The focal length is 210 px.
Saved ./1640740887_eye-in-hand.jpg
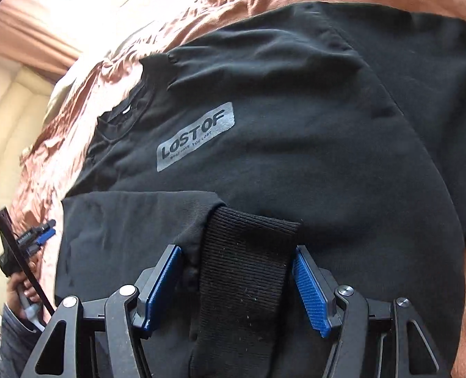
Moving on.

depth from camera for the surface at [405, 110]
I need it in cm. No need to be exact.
10 cm

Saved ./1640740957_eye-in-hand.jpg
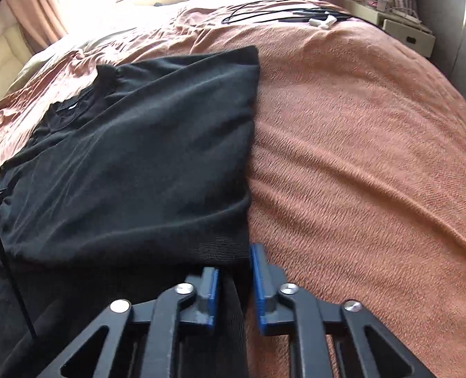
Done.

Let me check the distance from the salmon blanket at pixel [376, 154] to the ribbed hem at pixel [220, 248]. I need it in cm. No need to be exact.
12 cm

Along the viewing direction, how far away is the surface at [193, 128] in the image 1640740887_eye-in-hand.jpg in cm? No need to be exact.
19 cm

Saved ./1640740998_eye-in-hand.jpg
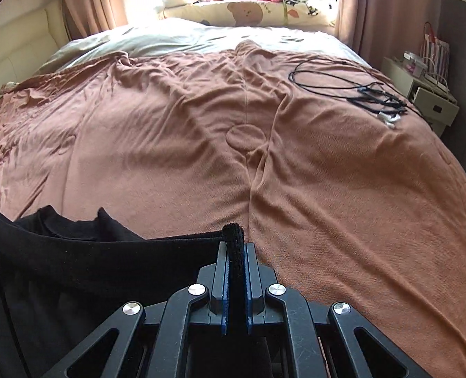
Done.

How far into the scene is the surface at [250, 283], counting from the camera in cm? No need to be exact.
8 cm

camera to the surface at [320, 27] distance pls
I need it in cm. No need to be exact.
101 cm

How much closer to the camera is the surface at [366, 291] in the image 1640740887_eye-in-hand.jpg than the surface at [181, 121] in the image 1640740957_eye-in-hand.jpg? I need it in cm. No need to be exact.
7 cm

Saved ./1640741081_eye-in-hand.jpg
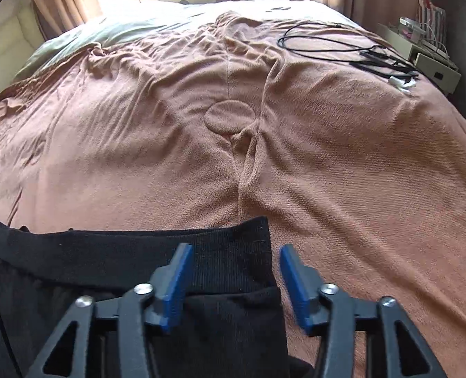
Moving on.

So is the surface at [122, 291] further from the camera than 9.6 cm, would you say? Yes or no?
yes

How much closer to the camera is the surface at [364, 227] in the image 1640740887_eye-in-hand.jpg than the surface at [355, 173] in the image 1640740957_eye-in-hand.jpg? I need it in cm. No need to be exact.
3 cm

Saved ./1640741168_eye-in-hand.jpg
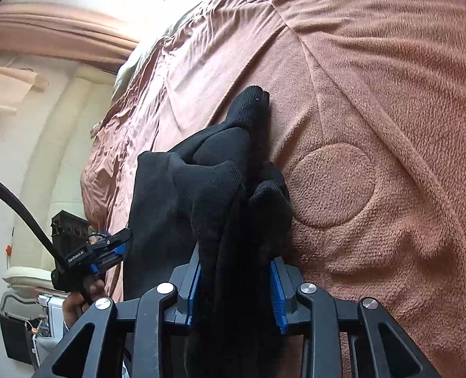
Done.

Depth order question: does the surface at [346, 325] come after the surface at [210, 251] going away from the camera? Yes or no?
no

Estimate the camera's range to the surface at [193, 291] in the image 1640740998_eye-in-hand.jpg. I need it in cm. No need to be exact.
7 cm

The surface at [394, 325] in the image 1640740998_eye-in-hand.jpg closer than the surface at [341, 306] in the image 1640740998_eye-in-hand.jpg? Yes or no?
no

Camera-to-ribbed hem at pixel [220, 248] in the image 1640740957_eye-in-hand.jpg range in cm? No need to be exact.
11 cm

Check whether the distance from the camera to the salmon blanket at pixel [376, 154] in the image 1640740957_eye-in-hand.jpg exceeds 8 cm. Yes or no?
yes

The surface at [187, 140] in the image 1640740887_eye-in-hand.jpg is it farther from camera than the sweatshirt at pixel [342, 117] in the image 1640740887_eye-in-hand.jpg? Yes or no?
yes

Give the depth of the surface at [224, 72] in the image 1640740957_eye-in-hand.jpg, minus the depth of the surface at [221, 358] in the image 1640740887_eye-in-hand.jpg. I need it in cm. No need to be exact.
9 cm

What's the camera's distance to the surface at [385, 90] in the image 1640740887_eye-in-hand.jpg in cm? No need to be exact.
11 cm

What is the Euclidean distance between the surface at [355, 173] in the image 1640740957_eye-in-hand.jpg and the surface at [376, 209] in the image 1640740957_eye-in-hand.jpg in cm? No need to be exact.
3 cm

